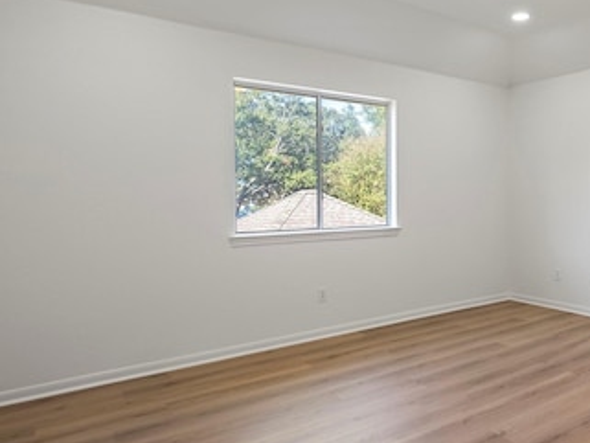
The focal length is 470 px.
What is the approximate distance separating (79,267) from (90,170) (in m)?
0.64

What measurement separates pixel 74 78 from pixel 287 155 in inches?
61.6

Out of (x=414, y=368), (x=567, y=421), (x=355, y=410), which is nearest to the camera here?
(x=567, y=421)

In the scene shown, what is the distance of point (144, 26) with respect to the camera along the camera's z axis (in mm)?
3562

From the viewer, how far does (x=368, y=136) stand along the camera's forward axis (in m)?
4.50

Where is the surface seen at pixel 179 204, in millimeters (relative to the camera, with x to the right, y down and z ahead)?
(-777, -130, 3718)

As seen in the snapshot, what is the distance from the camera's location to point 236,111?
3.90m

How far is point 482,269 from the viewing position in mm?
5014

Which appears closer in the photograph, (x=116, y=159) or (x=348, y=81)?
(x=116, y=159)

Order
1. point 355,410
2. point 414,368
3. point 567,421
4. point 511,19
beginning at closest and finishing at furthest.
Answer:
1. point 567,421
2. point 355,410
3. point 414,368
4. point 511,19

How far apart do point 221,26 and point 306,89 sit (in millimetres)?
802

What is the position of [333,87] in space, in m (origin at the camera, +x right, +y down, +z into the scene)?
(0.37, -1.19, 4.14)

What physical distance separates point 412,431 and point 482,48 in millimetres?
3775

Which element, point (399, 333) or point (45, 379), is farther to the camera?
point (399, 333)

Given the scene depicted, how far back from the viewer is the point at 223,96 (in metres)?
3.79

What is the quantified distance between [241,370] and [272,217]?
49.2 inches

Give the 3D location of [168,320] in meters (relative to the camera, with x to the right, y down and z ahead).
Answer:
(-0.84, 0.70, 3.71)

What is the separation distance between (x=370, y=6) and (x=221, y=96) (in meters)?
1.41

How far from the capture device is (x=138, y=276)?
3.63 meters

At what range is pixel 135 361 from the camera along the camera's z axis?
363 cm

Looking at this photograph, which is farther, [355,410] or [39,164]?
[39,164]

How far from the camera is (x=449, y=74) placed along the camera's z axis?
4.70 m

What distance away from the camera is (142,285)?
11.9 feet
